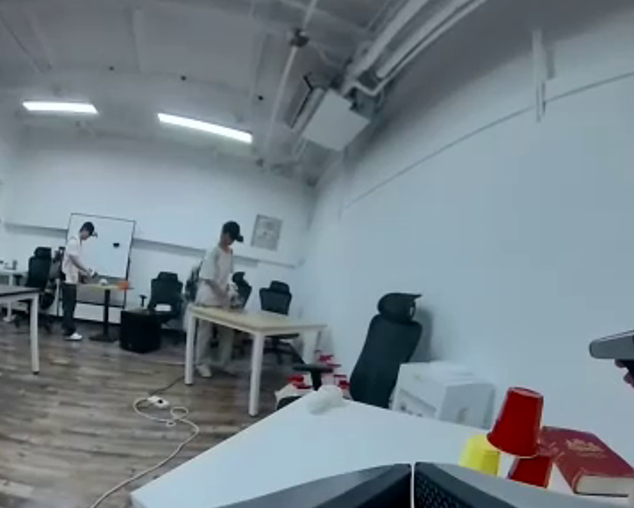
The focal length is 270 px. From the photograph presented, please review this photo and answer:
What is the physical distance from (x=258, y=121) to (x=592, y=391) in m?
4.810

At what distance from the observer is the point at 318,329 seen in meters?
2.750

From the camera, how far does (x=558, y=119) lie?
872 millimetres

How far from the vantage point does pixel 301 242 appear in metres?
5.354

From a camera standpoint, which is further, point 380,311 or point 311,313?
point 311,313

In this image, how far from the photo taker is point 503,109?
4.033ft

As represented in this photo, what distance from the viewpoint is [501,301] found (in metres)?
0.930

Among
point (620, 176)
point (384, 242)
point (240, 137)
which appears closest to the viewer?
point (620, 176)

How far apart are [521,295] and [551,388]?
389mm

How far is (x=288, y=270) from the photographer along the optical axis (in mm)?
5235

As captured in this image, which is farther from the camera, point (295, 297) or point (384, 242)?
point (295, 297)

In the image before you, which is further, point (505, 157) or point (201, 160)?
point (201, 160)

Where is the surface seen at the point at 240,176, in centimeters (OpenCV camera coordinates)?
(-137.9, -138.7, 516.6)

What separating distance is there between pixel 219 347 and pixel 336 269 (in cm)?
163.0

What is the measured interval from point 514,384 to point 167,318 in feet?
15.214

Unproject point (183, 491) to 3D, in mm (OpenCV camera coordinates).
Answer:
(-234, 326, 315)

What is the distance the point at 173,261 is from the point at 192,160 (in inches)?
68.33

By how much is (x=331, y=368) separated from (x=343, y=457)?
1.163 m

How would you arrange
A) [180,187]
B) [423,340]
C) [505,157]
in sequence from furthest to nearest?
[180,187], [423,340], [505,157]

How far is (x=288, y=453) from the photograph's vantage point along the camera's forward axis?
44.8 cm

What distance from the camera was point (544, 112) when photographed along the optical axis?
0.955 metres

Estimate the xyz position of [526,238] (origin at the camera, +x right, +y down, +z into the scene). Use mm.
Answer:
(827, -110, 893)

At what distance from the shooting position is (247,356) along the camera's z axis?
13.012ft
